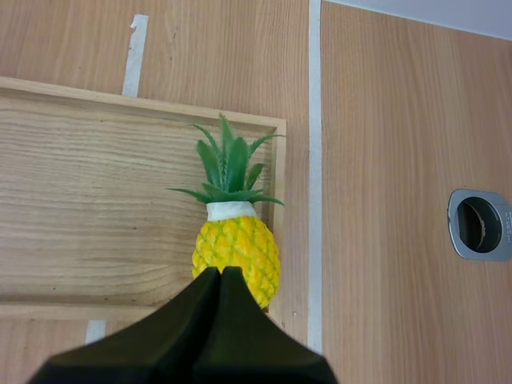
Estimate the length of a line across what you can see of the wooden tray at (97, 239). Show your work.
Physical size ≈ 16.0 cm
Opposite edges: (101, 317), (109, 94)
Apparent size = √((109 − 101)² + (317 − 94)²) = 223 px
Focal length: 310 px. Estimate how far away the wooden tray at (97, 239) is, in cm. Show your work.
Distance from the camera = focal length × physical size / apparent size = 310 × 16.0 / 223 = 22.2 cm
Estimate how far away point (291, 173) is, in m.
0.27
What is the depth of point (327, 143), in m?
0.29
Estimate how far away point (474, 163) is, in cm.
31.6
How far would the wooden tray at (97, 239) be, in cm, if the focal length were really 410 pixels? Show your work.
Distance from the camera = focal length × physical size / apparent size = 410 × 16.0 / 223 = 29.4 cm
